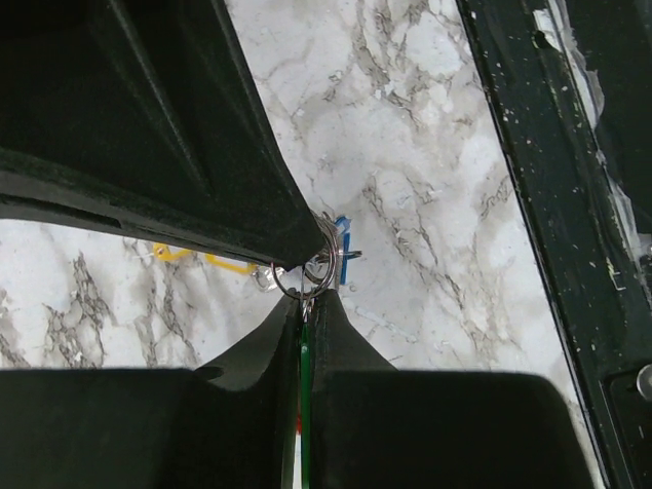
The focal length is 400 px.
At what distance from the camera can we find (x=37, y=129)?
0.256 ft

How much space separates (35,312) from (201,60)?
14.44 inches

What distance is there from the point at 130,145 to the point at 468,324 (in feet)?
0.958

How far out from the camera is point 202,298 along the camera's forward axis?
34.5cm

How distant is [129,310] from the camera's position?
352mm

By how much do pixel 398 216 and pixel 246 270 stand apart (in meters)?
0.135

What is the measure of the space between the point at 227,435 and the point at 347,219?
11.36 inches

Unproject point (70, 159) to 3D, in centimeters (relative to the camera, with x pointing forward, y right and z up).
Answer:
(8.1, -5.1, 1.7)

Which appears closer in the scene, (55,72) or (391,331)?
(55,72)

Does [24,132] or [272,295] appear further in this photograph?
[272,295]

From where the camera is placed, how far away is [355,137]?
0.339 metres

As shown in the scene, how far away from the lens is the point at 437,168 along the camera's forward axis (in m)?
0.330

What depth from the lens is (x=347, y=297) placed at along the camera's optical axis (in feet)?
1.088

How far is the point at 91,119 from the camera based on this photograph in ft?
0.276

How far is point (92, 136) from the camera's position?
8.4cm

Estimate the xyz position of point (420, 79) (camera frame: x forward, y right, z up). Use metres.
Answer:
(0.337, 0.079, 0.138)

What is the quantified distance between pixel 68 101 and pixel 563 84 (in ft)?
1.176

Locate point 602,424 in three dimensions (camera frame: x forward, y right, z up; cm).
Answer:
(30.4, 21.4, -13.9)

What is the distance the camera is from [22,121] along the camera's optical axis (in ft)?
0.252

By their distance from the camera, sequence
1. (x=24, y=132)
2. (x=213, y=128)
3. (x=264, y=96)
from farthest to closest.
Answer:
(x=264, y=96) → (x=213, y=128) → (x=24, y=132)

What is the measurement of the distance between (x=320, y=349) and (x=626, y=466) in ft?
1.132

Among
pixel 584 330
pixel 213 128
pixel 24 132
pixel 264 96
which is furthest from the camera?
pixel 264 96

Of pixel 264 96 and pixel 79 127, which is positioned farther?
pixel 264 96
